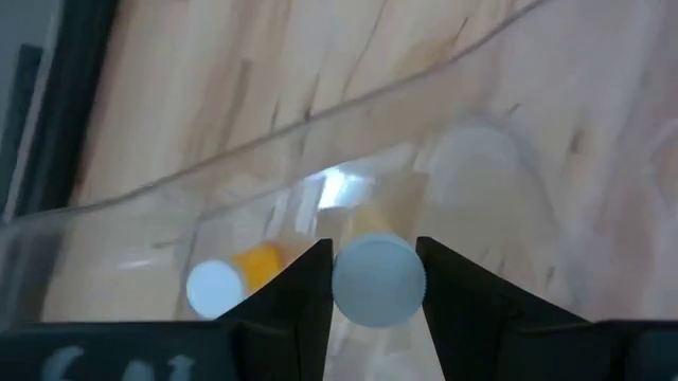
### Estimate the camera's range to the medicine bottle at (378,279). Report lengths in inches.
3.9

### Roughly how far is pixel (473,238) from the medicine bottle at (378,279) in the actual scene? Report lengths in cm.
12.6

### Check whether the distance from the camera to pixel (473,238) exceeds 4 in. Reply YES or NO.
YES

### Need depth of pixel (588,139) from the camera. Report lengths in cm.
19.6

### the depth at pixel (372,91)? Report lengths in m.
0.215

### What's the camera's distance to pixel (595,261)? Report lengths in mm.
196

